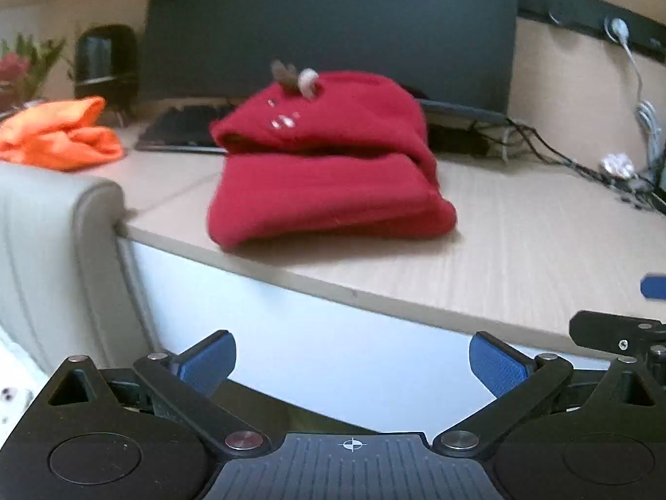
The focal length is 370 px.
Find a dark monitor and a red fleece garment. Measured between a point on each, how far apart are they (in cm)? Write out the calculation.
Dark monitor: at (411, 2), depth ≈ 48.2 cm
Red fleece garment: at (346, 159), depth ≈ 32.2 cm
Offset across the image ≈ 32.0 cm
Depth offset = 48.2 - 32.2 = 16.0 cm
Straight-line distance = sqrt(offset across the image^2 + depth offset^2) = sqrt(32.0^2 + 16.0^2) = 35.8 cm
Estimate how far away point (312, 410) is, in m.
0.336
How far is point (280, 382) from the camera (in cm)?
33.4
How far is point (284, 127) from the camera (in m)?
0.334
